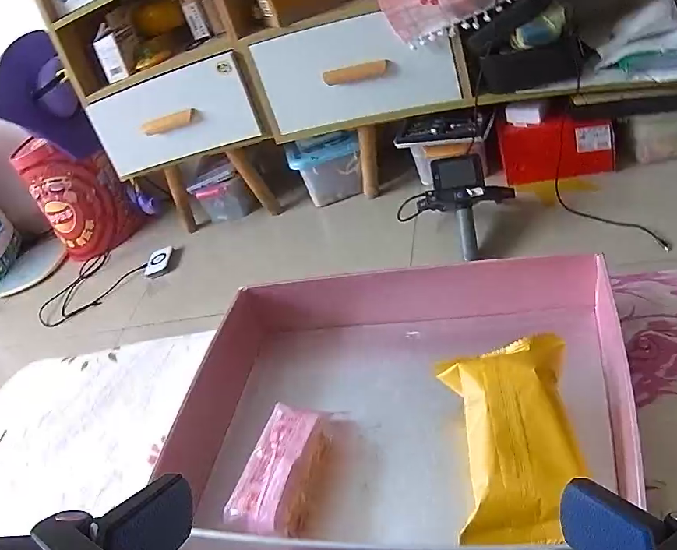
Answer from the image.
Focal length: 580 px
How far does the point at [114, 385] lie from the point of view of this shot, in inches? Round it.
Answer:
18 inches.
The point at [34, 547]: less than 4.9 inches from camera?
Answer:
Yes.
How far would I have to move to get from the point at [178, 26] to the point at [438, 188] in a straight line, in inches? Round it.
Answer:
28 inches.
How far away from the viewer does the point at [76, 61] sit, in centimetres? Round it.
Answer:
110 centimetres.
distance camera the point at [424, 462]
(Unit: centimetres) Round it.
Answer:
30 centimetres.
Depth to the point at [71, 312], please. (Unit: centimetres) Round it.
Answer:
127 centimetres.
